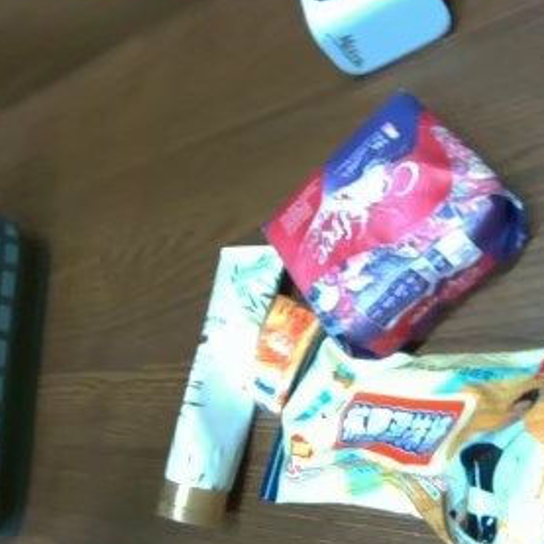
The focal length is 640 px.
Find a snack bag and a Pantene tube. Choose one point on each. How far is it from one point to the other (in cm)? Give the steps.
Snack bag: at (460, 440), depth ~ 30.8 cm
Pantene tube: at (217, 411), depth ~ 45.5 cm
Offset in the image plane ~ 13.3 cm
Depth offset = 45.5 - 30.8 = 14.7 cm
Distance = sqrt(offset in the image plane**2 + depth offset**2) = sqrt(13.3**2 + 14.7**2) = 19.8 cm
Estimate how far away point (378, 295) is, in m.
0.356
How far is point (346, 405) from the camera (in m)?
0.394
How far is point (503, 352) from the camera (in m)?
0.372
